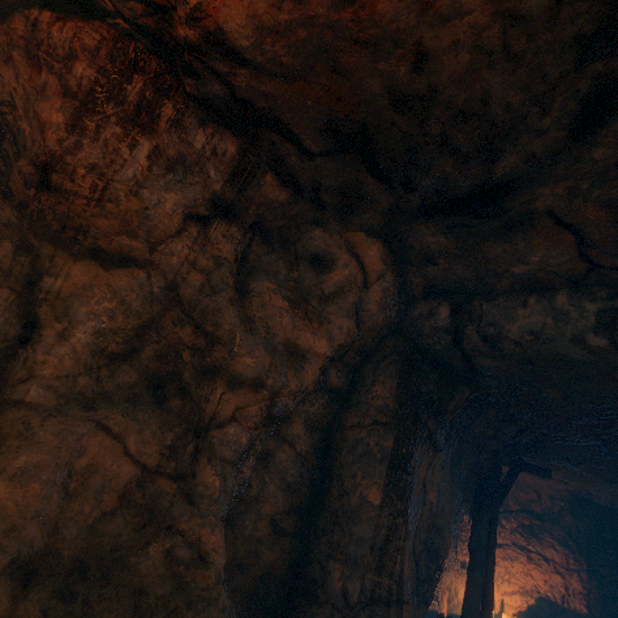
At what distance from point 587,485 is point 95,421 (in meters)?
11.8

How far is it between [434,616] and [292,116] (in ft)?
49.0

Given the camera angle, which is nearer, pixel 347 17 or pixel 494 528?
pixel 347 17

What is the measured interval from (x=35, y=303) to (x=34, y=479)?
210 centimetres

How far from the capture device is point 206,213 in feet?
16.8

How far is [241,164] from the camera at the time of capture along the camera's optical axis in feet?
15.9

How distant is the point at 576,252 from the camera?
525 cm

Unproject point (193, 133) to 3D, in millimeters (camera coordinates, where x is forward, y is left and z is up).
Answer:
(4555, 1232, 1881)

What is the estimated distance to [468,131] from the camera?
388 centimetres

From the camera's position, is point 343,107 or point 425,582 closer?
point 343,107

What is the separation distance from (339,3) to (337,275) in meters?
3.24

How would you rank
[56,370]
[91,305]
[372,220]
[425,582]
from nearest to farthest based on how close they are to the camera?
[56,370], [91,305], [372,220], [425,582]

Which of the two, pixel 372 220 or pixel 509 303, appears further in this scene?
pixel 509 303

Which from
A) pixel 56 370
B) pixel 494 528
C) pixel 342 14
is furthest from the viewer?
pixel 494 528

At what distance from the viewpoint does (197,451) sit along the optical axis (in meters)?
4.83

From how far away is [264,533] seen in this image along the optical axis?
5.79 metres

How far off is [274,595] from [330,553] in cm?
92

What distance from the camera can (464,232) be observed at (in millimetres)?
5396

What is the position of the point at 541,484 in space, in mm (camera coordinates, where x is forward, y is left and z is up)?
(11701, -6696, -5041)

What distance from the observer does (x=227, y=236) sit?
5310 millimetres

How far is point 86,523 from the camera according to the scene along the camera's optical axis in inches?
162

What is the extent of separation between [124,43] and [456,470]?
8784 mm

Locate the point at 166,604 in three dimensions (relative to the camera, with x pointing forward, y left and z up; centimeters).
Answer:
(365, 124, -259)
